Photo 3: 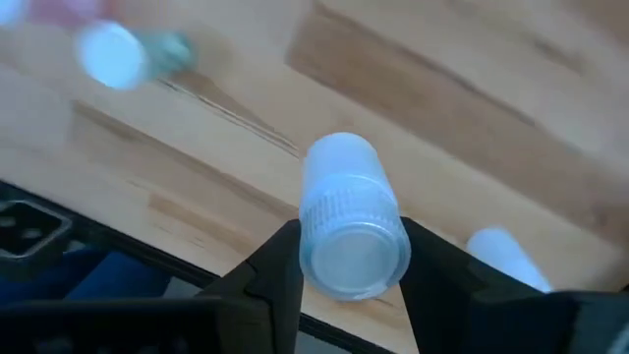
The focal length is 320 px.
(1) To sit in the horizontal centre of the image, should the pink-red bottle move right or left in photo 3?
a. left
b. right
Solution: b
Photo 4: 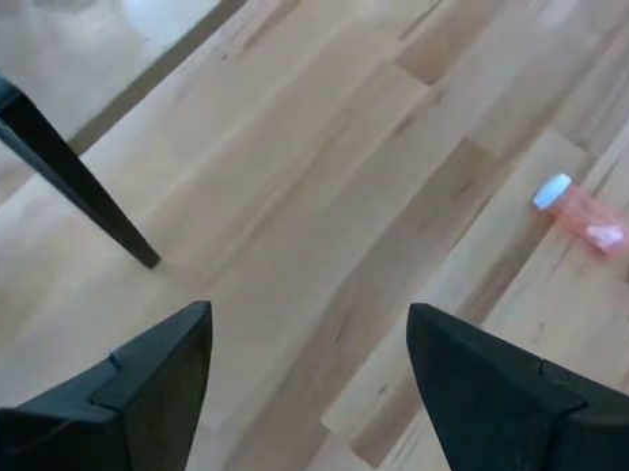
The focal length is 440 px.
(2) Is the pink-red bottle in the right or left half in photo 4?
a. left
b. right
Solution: b
